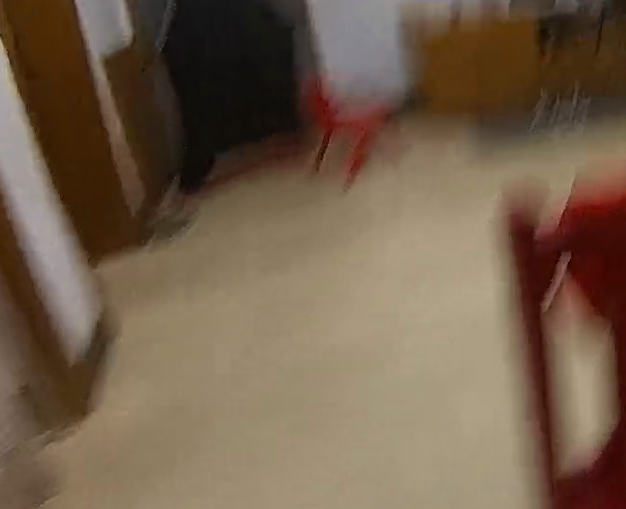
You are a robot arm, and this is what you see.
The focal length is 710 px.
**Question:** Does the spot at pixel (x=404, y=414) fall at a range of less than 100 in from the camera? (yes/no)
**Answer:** yes

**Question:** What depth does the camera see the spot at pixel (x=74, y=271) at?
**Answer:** 229.4 cm

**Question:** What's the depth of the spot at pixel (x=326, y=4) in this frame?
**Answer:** 364.1 cm

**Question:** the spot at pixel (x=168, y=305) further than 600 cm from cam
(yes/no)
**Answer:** no

